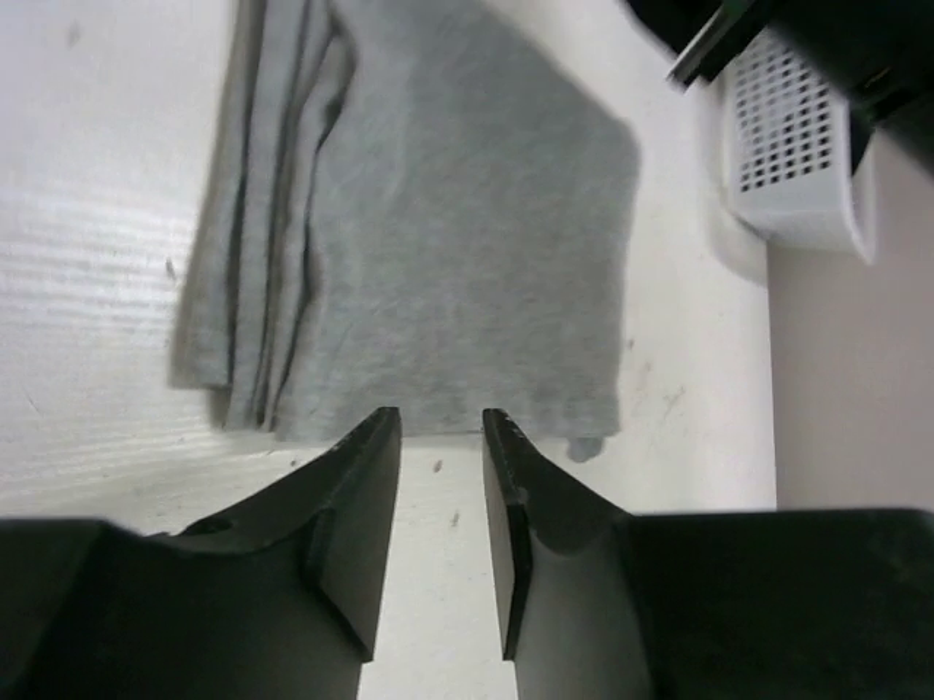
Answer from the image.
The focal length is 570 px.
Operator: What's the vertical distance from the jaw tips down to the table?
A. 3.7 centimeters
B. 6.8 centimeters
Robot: B. 6.8 centimeters
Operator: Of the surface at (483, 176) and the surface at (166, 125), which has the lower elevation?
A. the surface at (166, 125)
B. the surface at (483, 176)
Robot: A. the surface at (166, 125)
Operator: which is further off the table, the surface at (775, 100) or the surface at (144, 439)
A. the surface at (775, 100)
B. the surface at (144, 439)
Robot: A. the surface at (775, 100)
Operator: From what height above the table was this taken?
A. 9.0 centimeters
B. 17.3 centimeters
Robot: B. 17.3 centimeters
